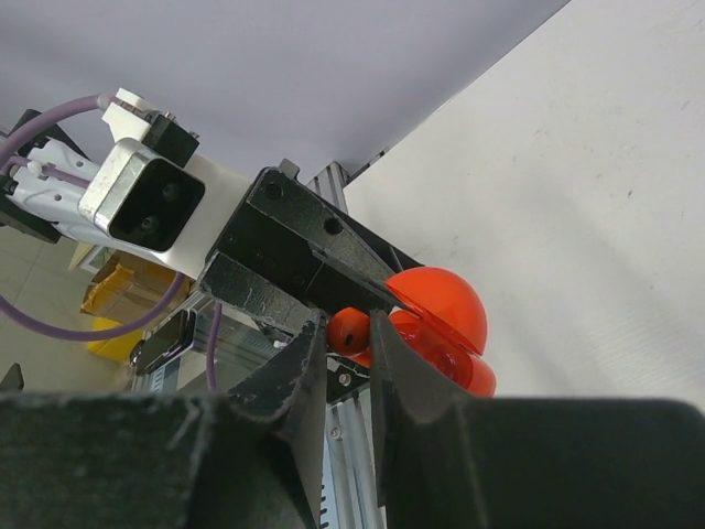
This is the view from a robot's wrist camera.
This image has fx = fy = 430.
- If you measured straight from point x=642, y=108 to point x=334, y=142 with a ruler, what would you get?
- 44.1 centimeters
- From this vantage point, how far off is point x=304, y=30?
- 57.9 centimeters
- Pick the farther one: point x=334, y=142 or point x=630, y=154.
- point x=334, y=142
- Camera distance of point x=400, y=498?
- 6.8 centimeters
